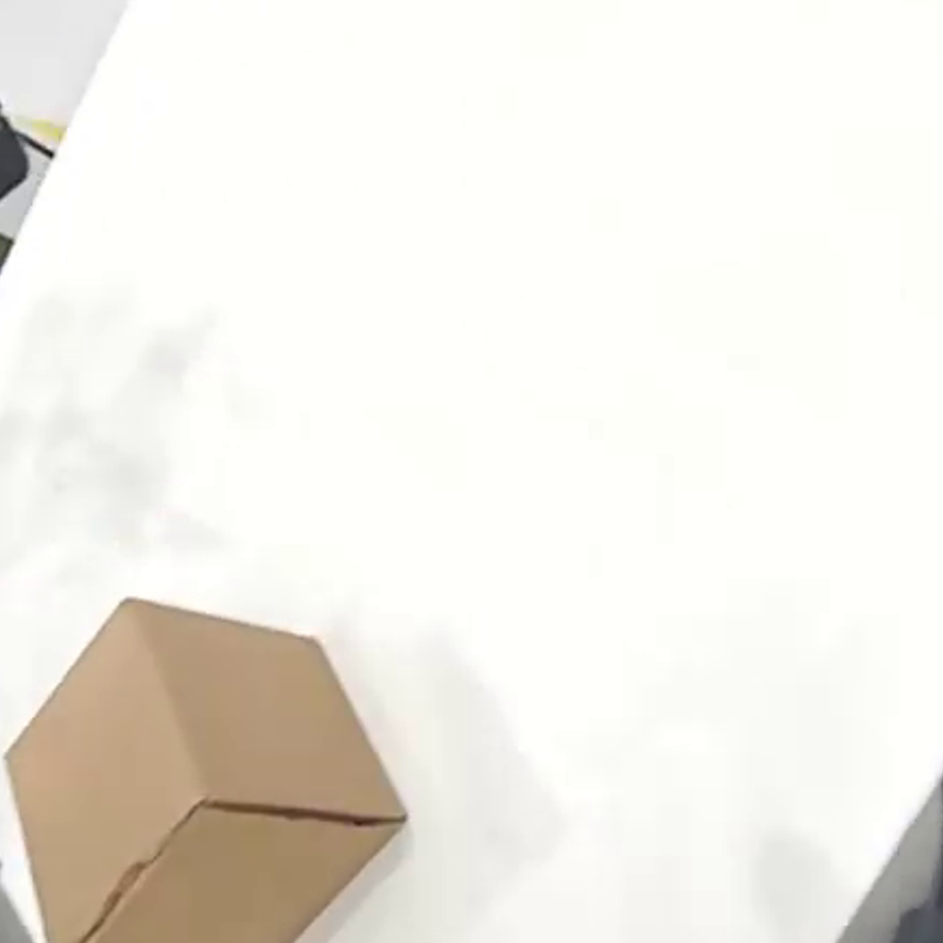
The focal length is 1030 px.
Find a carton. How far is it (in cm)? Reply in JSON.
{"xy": [202, 783], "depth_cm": 27.9}
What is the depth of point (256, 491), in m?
0.43
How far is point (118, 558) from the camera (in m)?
0.48
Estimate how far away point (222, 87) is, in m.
0.56
